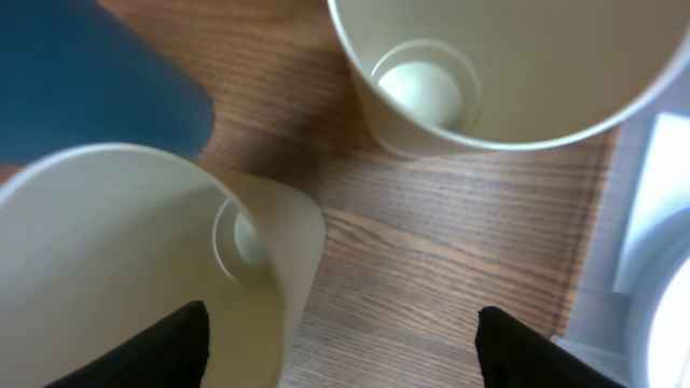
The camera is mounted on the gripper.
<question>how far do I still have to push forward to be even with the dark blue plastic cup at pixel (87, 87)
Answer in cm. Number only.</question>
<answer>6.7</answer>
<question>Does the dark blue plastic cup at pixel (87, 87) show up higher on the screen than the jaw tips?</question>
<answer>yes</answer>
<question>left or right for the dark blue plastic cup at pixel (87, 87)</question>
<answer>left</answer>
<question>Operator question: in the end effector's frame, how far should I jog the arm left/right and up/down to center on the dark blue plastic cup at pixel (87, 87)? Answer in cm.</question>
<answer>left by 9.9, then up by 5.1</answer>
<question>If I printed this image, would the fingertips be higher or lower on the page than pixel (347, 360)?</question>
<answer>higher</answer>
